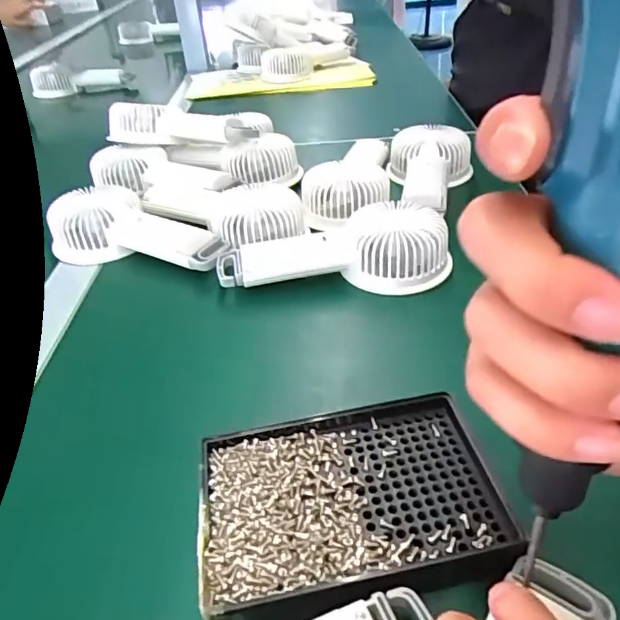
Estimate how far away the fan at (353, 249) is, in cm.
42.3
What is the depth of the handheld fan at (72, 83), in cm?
95.1
